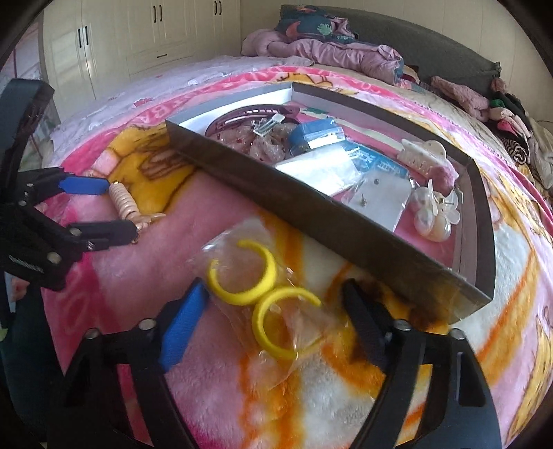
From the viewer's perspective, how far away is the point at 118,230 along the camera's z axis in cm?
11.1

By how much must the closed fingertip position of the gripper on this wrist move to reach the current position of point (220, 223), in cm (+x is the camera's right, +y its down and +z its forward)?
(-3.8, -3.9, 1.4)

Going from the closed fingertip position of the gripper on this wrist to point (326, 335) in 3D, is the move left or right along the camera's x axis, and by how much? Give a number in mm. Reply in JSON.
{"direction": "right", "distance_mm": 26}

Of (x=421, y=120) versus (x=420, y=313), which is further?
(x=421, y=120)

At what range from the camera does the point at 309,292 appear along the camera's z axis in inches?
4.32

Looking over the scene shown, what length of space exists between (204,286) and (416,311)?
0.416 ft

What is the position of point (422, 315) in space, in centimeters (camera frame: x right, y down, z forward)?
(9.1, 5.4, 9.9)

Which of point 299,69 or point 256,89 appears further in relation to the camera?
point 299,69

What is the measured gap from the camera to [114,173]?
180mm

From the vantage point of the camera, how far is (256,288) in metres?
0.099

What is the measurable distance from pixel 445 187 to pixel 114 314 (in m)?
0.272

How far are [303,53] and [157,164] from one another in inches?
51.48

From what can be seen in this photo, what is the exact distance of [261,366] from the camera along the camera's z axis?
91mm

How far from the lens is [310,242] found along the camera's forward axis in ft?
0.431

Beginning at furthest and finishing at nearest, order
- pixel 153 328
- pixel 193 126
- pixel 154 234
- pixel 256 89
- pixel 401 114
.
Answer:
pixel 401 114, pixel 256 89, pixel 193 126, pixel 154 234, pixel 153 328

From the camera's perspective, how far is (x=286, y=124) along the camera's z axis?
19.0cm

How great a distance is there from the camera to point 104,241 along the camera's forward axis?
99 millimetres

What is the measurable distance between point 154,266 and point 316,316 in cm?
10.7

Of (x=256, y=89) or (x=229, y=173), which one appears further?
(x=256, y=89)

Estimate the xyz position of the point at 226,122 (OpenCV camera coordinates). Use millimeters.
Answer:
(-49, -106, 194)

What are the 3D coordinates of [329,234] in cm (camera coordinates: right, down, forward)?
(3.2, 0.4, 11.9)

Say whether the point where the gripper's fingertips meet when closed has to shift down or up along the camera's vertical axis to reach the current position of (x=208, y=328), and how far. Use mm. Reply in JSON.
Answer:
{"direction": "down", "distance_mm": 18}

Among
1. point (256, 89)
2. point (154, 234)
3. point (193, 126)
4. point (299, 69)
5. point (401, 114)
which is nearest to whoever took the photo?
point (154, 234)

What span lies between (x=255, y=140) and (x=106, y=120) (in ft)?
1.518

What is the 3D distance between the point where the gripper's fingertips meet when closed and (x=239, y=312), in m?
0.032

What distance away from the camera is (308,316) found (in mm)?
105

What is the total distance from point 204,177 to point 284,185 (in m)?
0.089
